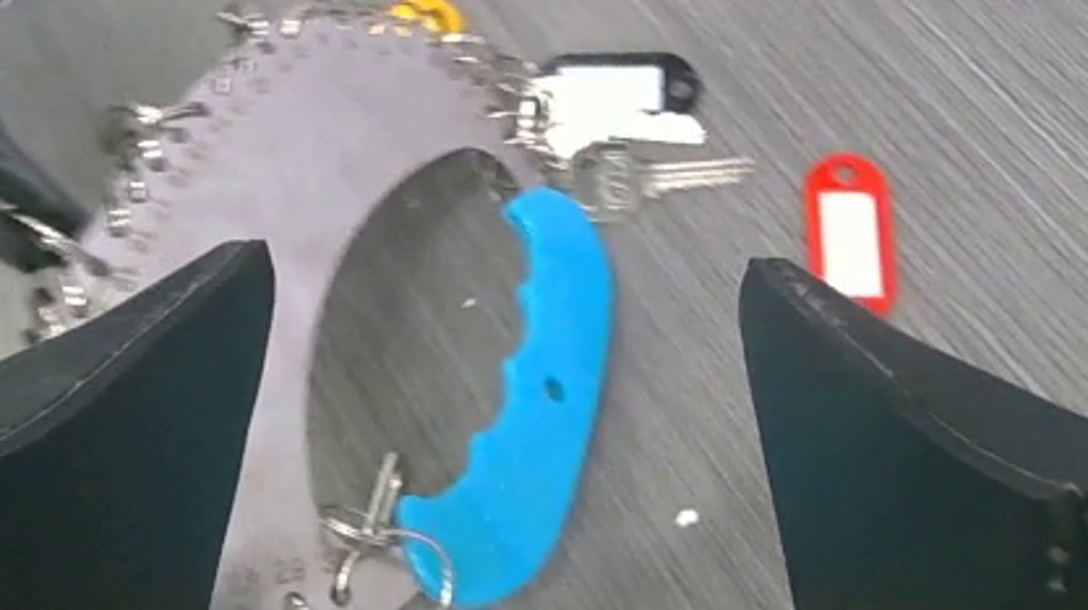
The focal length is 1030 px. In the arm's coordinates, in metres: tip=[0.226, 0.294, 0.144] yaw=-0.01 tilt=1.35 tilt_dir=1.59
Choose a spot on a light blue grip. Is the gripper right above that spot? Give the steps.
Light blue grip: pixel (499, 525)
Where the gripper would land: (557, 428)
Offset right in the image ≈ -0.012 m
Offset up in the image ≈ -0.022 m
Image right, in the arm's axes = (cos(yaw), sin(yaw)) = (cos(-0.01), sin(-0.01)) = (1.000, -0.010)
Image up, in the arm's axes = (-sin(yaw), cos(yaw)) = (0.010, 1.000)
Move = offset right · image right + offset up · image up = -0.012 · (1.000, -0.010) + (-0.022) · (0.010, 1.000) = (-0.012, -0.022) m
Target = tip + move = (0.226, 0.294) + (-0.012, -0.022) = (0.214, 0.272) m
Distance to move = √((-0.012)² + (-0.022)²) = 0.025 m
Lined up (within 0.02 m)? 0.025 ≥ 0.02, so no
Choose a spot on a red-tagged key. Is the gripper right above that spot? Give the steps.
Red-tagged key: pixel (846, 194)
Where the gripper would land: (557, 428)
Offset right in the image ≈ 0.078 m
Offset up in the image ≈ 0.068 m
Image right, in the arm's axes = (cos(yaw), sin(yaw)) = (cos(-0.01), sin(-0.01)) = (1.000, -0.010)
Image up, in the arm's axes = (-sin(yaw), cos(yaw)) = (0.010, 1.000)
Move = offset right · image right + offset up · image up = 0.078 · (1.000, -0.010) + 0.068 · (0.010, 1.000) = (0.079, 0.067) m
Target = tip + move = (0.226, 0.294) + (0.079, 0.067) = (0.305, 0.361) m
Distance to move = √(0.079² + 0.067²) = 0.104 m
Lined up (within 0.02 m)? 0.104 ≥ 0.02, so no
